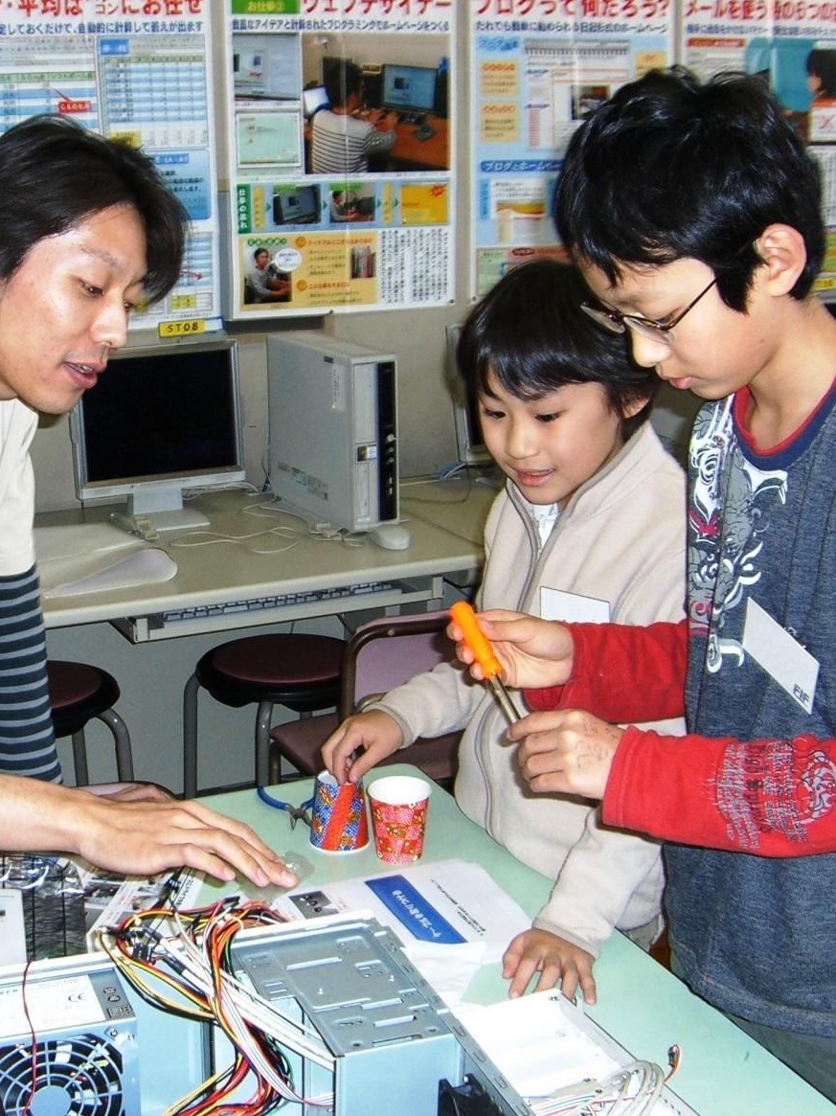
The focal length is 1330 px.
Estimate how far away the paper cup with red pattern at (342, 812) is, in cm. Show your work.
Endpoints: (327, 771), (327, 851)
Real size ≈ 9.1 cm
Size in pixels = 851 − 771 = 80 px
Distance from the camera = focal length × real size ÷ size in pixels = 1330 × 9.1 ÷ 80 = 151.3 cm
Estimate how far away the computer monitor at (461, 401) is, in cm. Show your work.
Endpoints: (446, 327), (476, 466)
Real size ≈ 36.4 cm
Size in pixels = √((476 − 446)² + (466 − 327)²) = 142 px
Distance from the camera = focal length × real size ÷ size in pixels = 1330 × 36.4 ÷ 142 = 340.9 cm
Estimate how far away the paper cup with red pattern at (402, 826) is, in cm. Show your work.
Endpoints: (398, 775), (398, 865)
Real size ≈ 10.0 cm
Size in pixels = 865 − 775 = 90 px
Distance from the camera = focal length × real size ÷ size in pixels = 1330 × 10.0 ÷ 90 = 147.8 cm
